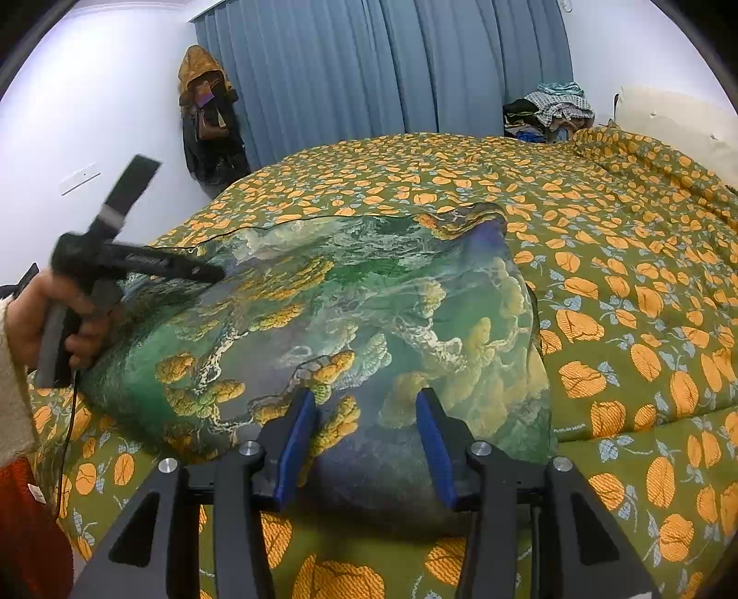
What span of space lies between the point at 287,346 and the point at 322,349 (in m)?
0.02

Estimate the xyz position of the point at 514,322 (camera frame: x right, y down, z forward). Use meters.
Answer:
(0.082, 0.002, 0.140)

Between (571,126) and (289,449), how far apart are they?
257.6 cm

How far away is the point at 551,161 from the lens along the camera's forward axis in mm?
789

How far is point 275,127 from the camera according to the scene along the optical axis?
201.9cm

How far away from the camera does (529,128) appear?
157.4 centimetres

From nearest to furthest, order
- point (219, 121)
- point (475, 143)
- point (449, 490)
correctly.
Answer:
point (449, 490), point (475, 143), point (219, 121)

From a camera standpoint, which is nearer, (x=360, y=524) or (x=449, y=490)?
(x=449, y=490)

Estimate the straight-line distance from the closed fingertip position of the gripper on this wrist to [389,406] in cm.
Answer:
1.3

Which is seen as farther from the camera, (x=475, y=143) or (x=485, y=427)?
(x=475, y=143)

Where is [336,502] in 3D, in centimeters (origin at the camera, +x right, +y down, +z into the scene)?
(-1.3, 8.3, 10.7)

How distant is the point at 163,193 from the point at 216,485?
2474 millimetres

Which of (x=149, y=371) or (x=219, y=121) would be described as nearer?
(x=149, y=371)

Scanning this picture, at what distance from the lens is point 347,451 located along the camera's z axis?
113 millimetres

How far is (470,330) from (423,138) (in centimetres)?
150.2

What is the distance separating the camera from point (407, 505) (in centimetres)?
10.2

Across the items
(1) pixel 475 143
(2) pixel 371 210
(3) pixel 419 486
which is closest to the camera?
(3) pixel 419 486

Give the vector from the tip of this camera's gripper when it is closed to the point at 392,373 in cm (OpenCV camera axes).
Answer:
(1.2, -1.1, 0.0)

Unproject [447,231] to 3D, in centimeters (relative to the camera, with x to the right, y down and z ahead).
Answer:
(7.3, -7.8, 23.6)

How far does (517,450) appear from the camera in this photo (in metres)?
0.10

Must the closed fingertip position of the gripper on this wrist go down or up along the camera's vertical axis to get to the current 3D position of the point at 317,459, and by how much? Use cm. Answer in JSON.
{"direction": "down", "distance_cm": 2.5}

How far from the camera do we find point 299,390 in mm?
116

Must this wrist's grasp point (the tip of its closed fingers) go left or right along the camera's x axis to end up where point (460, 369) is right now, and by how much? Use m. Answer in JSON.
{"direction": "right", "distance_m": 0.044}

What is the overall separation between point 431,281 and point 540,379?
90 millimetres

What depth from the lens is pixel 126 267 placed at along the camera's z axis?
0.15 metres

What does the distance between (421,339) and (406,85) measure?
240.9 cm

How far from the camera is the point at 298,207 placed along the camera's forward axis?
0.57m
